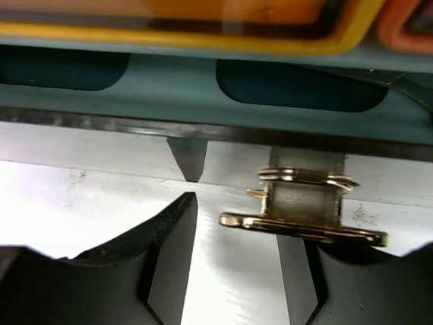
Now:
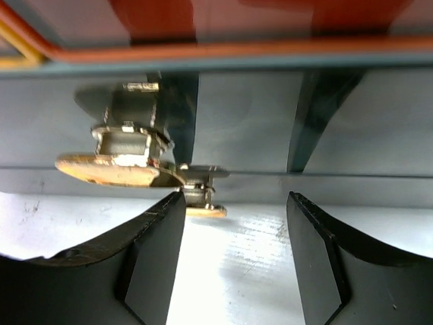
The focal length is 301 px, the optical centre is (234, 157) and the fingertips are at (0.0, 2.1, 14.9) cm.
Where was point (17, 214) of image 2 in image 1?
[63, 179]
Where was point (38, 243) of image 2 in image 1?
[89, 212]
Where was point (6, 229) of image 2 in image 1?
[51, 195]
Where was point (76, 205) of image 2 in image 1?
[129, 173]
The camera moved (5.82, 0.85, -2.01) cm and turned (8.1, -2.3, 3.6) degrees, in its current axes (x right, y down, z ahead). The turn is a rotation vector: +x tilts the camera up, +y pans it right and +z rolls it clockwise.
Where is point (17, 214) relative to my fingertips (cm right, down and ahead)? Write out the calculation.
Same point in image 1: (63, 179)
Lens distortion: small
Without the rotation = (63, 179) rotated by (-8.1, 2.3, -3.6) degrees = (78, 232)
Disparity in x = 78 - 17 = 61 px
Pixels from centre = 78 - 234 = -156 px
Depth = (focal length × move right - pixels from centre × move ahead) / disparity = (301 × 5.82 - (-156) × (-2.01)) / 61 = (1751.82 - 313.56) / 61 = 1438.26 / 61 = 23.6 cm
Right of the camera ≈ -17.3 cm
Down from the camera ≈ 4.6 cm
From the fingertips = (right, down, depth) - fingertips = (-17.3, 4.6, 23.6) - (0.0, 2.1, 14.9) = (-17.3, 2.5, 8.7) cm
Between the fingers? no
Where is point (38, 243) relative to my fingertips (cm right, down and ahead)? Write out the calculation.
Same point in image 1: (89, 212)
Lens distortion: small
Without the rotation = (89, 212) rotated by (-8.1, 2.3, -3.6) degrees = (103, 265)
Disparity in x = 103 - 38 = 65 px
Pixels from centre = 103 - 234 = -131 px
Depth = (focal length × move right - pixels from centre × move ahead) / disparity = (301 × 5.82 - (-131) × (-2.01)) / 65 = (1751.82 - 263.31) / 65 = 1488.51 / 65 = 22.9 cm
Right of the camera ≈ -15.2 cm
Down from the camera ≈ 6.6 cm
From the fingertips = (right, down, depth) - fingertips = (-15.2, 6.6, 22.9) - (0.0, 2.1, 14.9) = (-15.2, 4.5, 8.0) cm
Between the fingers? no
